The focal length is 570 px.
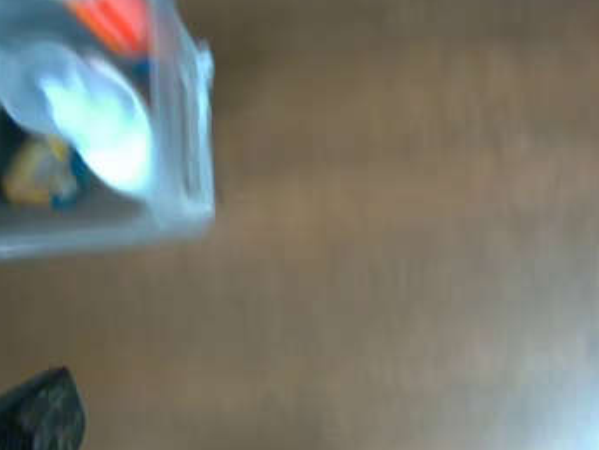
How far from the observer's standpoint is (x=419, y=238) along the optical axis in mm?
314

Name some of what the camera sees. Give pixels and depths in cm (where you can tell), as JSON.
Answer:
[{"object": "orange bottle", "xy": [110, 4], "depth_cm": 22.5}, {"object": "clear bottle", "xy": [91, 119]}]

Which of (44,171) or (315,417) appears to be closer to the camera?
(44,171)

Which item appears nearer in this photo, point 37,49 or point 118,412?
point 37,49

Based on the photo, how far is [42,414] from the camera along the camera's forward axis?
8.6 cm

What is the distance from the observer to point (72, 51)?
197mm

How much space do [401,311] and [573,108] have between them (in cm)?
15.3

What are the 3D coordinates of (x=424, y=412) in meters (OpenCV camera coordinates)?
(0.068, 0.101, 0.305)

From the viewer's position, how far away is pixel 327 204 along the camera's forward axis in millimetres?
323

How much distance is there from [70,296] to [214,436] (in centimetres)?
11.5

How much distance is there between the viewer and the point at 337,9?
33.4 cm

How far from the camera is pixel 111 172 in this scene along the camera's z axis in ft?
0.772

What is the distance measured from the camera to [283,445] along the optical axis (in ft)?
1.028

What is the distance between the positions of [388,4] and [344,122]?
0.078 metres

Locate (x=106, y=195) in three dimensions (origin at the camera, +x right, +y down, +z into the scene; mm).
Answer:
(-112, -18, 340)

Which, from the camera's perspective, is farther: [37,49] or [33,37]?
[33,37]

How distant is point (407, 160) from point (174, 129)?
5.37 inches

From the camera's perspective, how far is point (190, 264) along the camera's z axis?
1.084 feet
